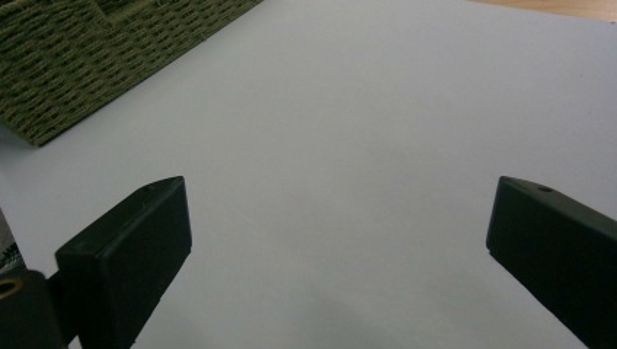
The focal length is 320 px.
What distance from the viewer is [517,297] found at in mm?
179

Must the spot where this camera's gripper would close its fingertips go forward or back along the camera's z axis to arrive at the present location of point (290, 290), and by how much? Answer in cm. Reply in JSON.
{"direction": "forward", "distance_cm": 9.4}

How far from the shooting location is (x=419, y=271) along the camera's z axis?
0.198 metres

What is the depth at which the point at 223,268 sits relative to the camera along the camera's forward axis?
22.5cm

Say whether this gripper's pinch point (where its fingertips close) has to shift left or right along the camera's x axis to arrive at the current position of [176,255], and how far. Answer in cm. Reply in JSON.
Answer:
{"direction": "left", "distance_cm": 4.3}

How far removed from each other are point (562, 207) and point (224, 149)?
265mm

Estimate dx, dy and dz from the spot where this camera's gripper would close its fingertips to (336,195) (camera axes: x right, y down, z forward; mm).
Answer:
(13, 10, 131)

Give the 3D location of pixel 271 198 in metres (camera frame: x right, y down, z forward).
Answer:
(-0.029, 0.020, 0.254)

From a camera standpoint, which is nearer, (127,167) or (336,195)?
(336,195)

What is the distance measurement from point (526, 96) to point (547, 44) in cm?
8.0

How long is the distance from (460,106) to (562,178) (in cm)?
9.4

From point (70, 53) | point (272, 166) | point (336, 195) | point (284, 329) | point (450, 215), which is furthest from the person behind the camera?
point (70, 53)

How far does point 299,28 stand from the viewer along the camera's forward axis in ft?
1.332

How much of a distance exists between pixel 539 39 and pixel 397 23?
0.467ft

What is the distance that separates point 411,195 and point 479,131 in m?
0.083

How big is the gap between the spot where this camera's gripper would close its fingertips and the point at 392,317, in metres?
0.114

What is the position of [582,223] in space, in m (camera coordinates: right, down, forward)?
(0.059, 0.011, 0.068)

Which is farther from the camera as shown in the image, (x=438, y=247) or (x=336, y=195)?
(x=336, y=195)

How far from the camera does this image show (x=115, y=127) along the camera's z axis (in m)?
0.351

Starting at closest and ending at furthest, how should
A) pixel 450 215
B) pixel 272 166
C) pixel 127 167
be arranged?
pixel 450 215 < pixel 272 166 < pixel 127 167

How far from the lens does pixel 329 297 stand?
0.199 meters

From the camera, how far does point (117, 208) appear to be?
74 mm

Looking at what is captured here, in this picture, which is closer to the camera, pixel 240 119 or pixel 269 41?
pixel 240 119

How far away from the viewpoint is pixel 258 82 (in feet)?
1.153

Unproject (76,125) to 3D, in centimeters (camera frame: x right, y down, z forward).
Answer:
(-27.1, -5.7, 36.7)

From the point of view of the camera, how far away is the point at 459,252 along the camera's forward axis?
200 mm

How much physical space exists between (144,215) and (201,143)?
24.9 centimetres
